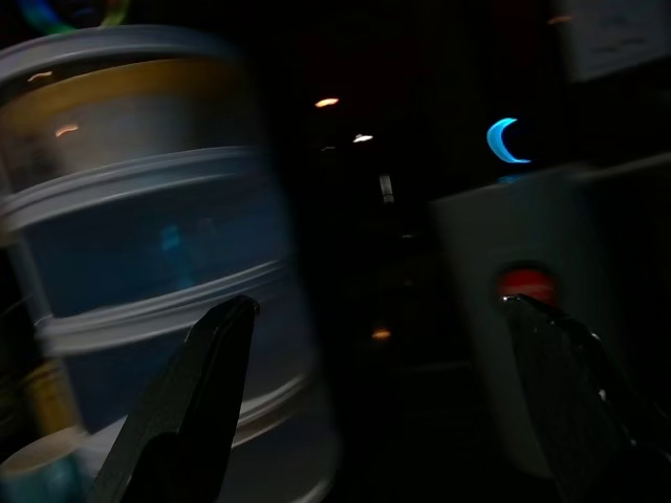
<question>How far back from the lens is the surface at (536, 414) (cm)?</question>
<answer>I'd say 9.1 centimeters.</answer>
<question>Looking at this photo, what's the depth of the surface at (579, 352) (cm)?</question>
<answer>Maybe 7.6 centimeters.</answer>
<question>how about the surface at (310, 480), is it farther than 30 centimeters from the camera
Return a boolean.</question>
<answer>True</answer>
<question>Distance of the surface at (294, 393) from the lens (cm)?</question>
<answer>Roughly 35.7 centimeters.</answer>
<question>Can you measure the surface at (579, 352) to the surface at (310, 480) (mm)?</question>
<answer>It's about 353 millimeters.</answer>
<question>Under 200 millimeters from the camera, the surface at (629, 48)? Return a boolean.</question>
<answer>False</answer>
